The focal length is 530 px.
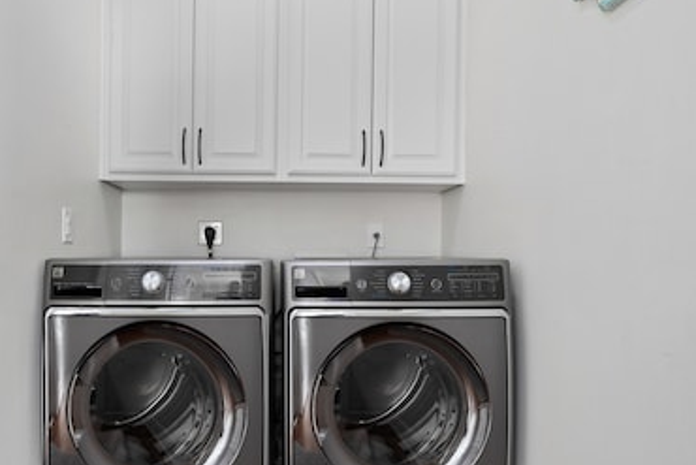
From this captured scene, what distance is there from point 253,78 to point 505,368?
144 cm

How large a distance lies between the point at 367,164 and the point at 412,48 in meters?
0.50

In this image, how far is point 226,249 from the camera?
2446 mm

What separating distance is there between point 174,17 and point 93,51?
35 centimetres

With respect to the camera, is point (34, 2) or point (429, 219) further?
point (429, 219)

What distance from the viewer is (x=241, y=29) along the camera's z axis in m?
2.15

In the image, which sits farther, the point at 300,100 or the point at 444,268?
the point at 300,100

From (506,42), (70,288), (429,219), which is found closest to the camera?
(70,288)

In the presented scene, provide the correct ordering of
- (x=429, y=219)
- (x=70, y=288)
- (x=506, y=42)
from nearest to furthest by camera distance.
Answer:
1. (x=70, y=288)
2. (x=506, y=42)
3. (x=429, y=219)

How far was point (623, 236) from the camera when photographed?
121 cm

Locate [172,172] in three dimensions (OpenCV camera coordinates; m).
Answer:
(-0.73, -0.25, 2.12)

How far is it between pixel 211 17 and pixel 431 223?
134 centimetres

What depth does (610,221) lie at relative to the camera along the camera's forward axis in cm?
125

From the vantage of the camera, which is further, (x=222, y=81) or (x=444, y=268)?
(x=222, y=81)

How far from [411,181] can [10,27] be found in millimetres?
1518

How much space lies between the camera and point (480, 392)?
1620 mm

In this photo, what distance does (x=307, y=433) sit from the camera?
1546 mm

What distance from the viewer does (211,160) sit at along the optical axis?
2131mm

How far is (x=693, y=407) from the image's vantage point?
100cm

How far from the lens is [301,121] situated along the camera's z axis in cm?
218

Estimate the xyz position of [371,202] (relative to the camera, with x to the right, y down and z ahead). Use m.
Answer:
(0.10, -0.14, 2.55)

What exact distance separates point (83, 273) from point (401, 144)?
1.34 m

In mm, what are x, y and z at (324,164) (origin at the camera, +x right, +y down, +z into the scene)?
(-109, -277, 2198)
